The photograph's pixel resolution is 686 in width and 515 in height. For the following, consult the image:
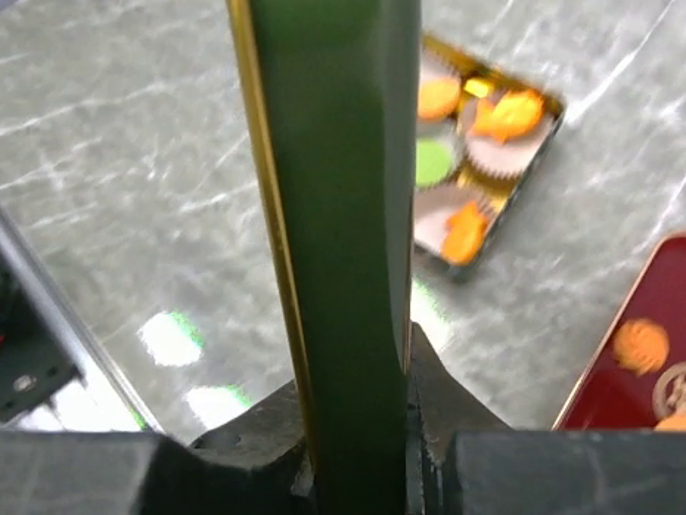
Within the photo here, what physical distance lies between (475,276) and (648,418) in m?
0.171

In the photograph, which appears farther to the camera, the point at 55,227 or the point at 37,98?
the point at 37,98

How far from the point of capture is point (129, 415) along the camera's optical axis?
47.4cm

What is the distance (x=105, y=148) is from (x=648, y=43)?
518mm

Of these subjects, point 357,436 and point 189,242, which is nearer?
point 357,436

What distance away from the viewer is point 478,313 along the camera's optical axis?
1.518ft

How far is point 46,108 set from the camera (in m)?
0.579

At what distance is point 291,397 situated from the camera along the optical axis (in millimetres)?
96

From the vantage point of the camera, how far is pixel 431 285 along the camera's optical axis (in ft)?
1.557

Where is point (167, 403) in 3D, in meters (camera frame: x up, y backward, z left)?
(-0.116, -0.473, 0.138)

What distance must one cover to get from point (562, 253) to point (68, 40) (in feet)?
1.698

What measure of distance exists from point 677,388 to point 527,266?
149 mm

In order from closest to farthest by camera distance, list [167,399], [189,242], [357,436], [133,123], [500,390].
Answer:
[357,436], [500,390], [167,399], [189,242], [133,123]

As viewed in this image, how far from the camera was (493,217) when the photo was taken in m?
0.459

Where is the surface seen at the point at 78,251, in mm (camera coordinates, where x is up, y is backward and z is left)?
(5, -526, 227)

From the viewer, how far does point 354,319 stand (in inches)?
2.65

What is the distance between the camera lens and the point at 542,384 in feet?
1.440

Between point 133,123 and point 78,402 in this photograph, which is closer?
point 78,402

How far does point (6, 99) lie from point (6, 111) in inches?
0.53

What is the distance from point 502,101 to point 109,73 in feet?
1.231

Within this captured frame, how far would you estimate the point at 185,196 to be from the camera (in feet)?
1.738

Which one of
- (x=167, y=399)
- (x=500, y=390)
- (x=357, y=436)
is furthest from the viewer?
(x=167, y=399)

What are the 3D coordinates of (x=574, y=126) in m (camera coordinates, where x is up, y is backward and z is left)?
(0.119, -0.505, -0.209)
